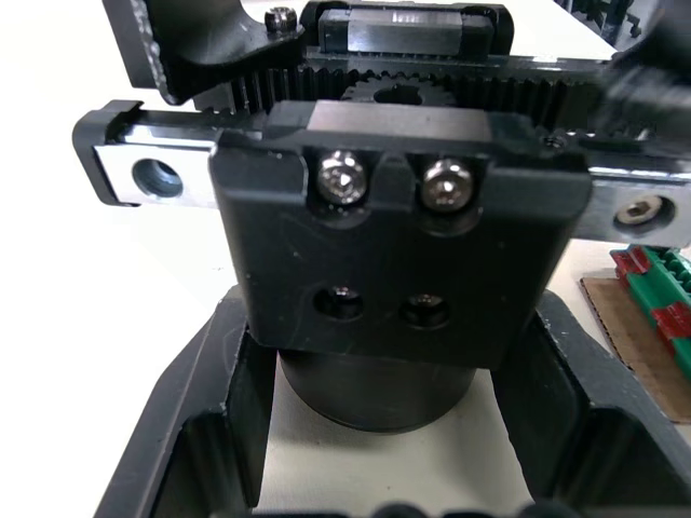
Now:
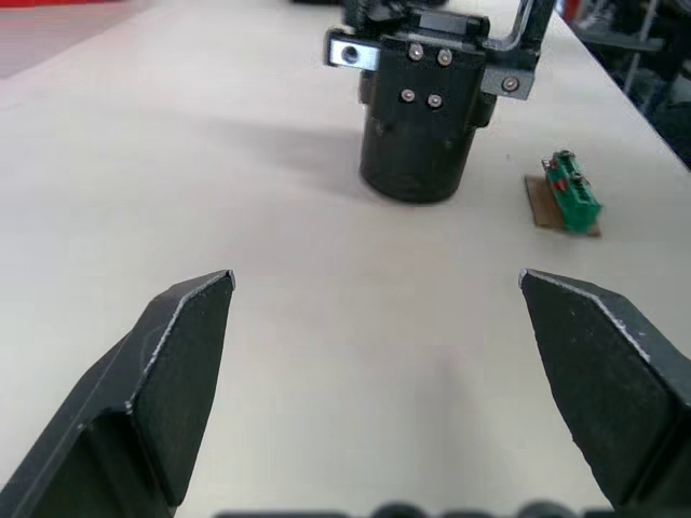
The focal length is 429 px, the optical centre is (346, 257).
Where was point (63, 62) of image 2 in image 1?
out of view
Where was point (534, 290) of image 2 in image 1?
on the gripper
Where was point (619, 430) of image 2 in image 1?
on the gripper
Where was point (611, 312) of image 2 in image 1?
on the gripper
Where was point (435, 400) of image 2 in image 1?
out of view
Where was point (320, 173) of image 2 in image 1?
hidden
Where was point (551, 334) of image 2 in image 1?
on the gripper
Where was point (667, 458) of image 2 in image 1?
on the gripper
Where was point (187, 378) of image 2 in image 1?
on the gripper
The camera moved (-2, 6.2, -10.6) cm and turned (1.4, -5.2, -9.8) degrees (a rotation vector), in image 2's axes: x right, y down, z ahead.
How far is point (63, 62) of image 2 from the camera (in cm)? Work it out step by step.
In image 1: out of view, so can't triangulate
Estimated depth ≈ 29.4 cm
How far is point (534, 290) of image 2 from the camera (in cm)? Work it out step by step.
In image 1: it moves with the camera, so can't triangulate
Estimated depth ≈ 9.5 cm
